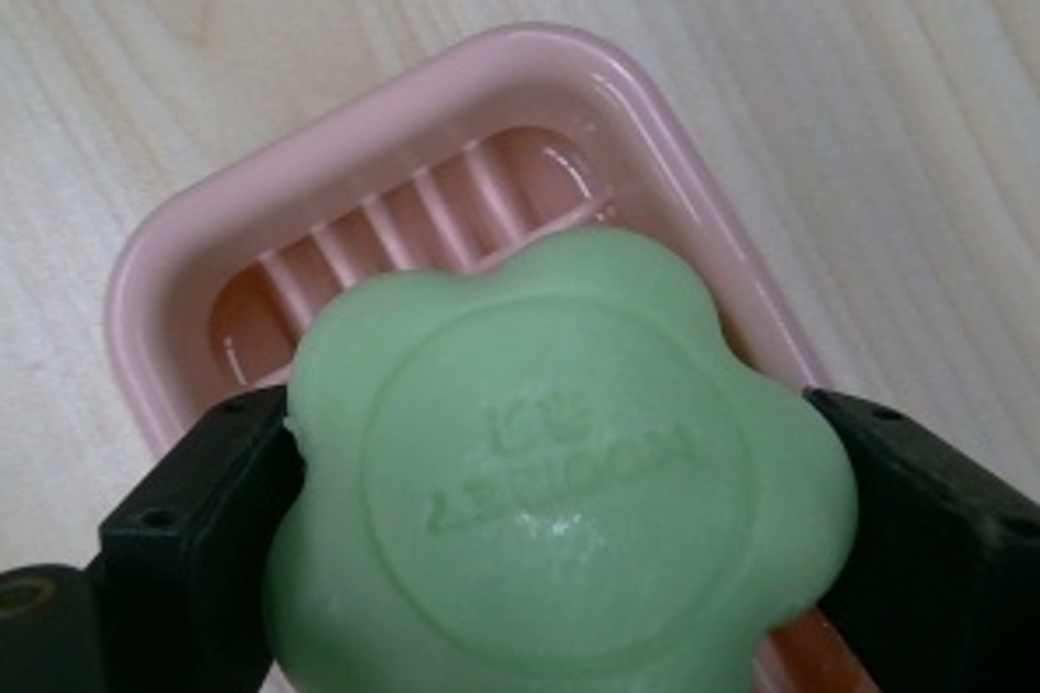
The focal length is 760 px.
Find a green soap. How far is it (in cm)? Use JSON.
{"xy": [569, 523], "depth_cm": 6.8}
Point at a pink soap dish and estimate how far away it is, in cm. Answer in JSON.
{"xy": [516, 141], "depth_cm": 11.5}
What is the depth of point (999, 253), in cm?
13.7
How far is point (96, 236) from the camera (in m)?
0.136
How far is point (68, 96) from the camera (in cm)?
13.7
